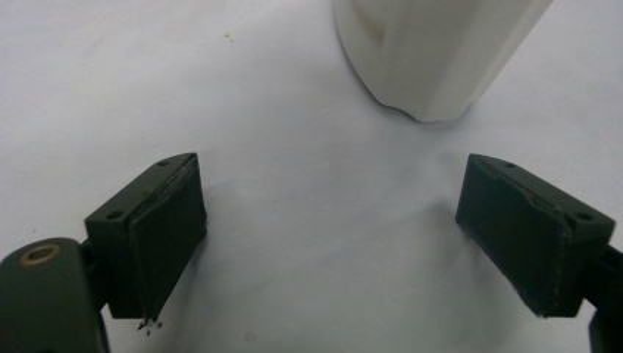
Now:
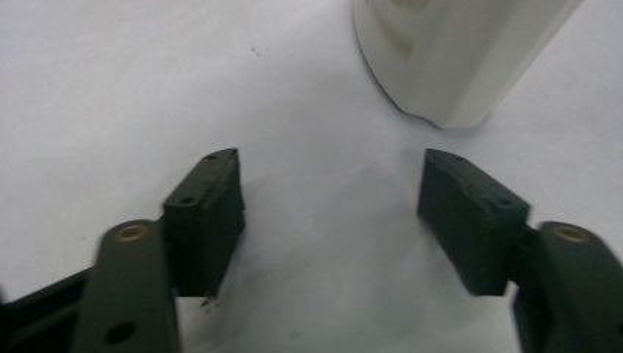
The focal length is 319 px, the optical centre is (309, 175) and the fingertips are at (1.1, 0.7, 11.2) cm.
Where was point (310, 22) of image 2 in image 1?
[289, 8]
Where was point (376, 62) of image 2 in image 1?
[353, 51]
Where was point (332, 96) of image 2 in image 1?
[307, 86]
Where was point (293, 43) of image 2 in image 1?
[269, 30]
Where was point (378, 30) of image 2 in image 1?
[353, 15]
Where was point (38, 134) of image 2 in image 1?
out of view
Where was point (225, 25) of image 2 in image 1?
[200, 10]
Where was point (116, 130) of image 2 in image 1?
[78, 117]
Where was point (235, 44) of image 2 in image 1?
[209, 30]
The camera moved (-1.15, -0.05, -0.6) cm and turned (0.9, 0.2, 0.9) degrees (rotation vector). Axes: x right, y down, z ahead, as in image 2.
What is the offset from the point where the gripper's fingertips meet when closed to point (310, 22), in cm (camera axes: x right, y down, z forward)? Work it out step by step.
In image 1: (289, 8)
Lens distortion: small
Without the rotation = (289, 8) rotated by (-0.9, -0.2, -0.9) degrees = (285, 15)
Disparity in x = 285 - 310 = -25 px
Pixels from centre = 285 - 309 = -24 px
Depth = (focal length * move right - pixels from centre * move ahead) / disparity = (319 * (-1.15) - (-24) * (-0.6)) / (-25) = (-366.85 - 14.4) / (-25) = -381.25 / (-25) = 15.2 cm
Right of the camera = (x - centre x) * depth / focal length = (310 - 309) * 15.2 / 319 = 0.0 cm
Down from the camera = (y - centre y) * depth / focal length = (22 - 175) * 15.2 / 319 = -7.3 cm
From the fingertips = (right, down, depth) - fingertips = (0.0, -7.3, 15.2) - (1.1, 0.7, 11.2) = (-1.1, -8.0, 4.0) cm
Would the fingertips close on that exact spot? no
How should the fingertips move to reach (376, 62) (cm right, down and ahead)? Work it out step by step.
In image 1: (353, 51)
Lens distortion: small
Without the rotation = (353, 51) rotated by (-0.9, -0.2, -0.9) degrees = (350, 56)
Disparity in x = 350 - 376 = -26 px
Pixels from centre = 350 - 309 = 41 px
Depth = (focal length * move right - pixels from centre * move ahead) / disparity = (319 * (-1.15) - 41 * (-0.6)) / (-26) = (-366.85 - (-24.6)) / (-26) = -342.25 / (-26) = 13.2 cm
Right of the camera = (x - centre x) * depth / focal length = (376 - 309) * 13.2 / 319 = 2.8 cm
Down from the camera = (y - centre y) * depth / focal length = (62 - 175) * 13.2 / 319 = -4.7 cm
From the fingertips = (right, down, depth) - fingertips = (2.8, -4.7, 13.2) - (1.1, 0.7, 11.2) = (1.7, -5.4, 2.0) cm
Would the fingertips close on that exact spot? no
